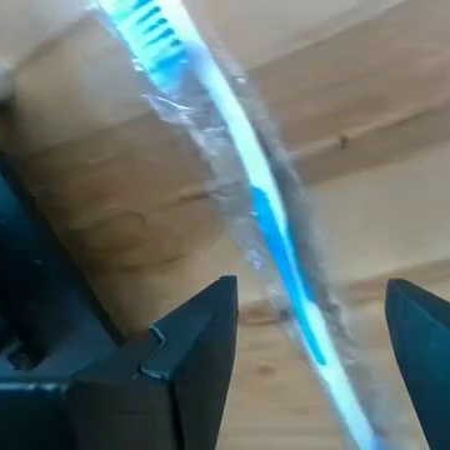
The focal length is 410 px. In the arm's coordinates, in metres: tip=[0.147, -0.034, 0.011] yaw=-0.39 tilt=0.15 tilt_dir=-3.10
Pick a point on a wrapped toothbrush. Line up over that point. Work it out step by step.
Wrapped toothbrush: pixel (269, 238)
Spot straight below the gripper: (312, 269)
Gap right in the image ≈ -0.014 m
Gap up in the image ≈ 0.010 m
Image right, in the arm's axes = (cos(yaw), sin(yaw)) = (cos(-0.39), sin(-0.39)) = (0.925, -0.380)
Image up, in the arm's axes = (-sin(yaw), cos(yaw)) = (0.380, 0.925)
Move = gap right · image right + gap up · image up = -0.014 · (0.925, -0.380) + 0.010 · (0.380, 0.925) = (-0.009, 0.015) m
Goal = tip + move = (0.147, -0.034) + (-0.009, 0.015) = (0.138, -0.019) m
Length of the move = √((-0.009)² + 0.015²) = 0.017 m
Lined up before moving (within 0.02 m)? 0.017 < 0.02, so yes
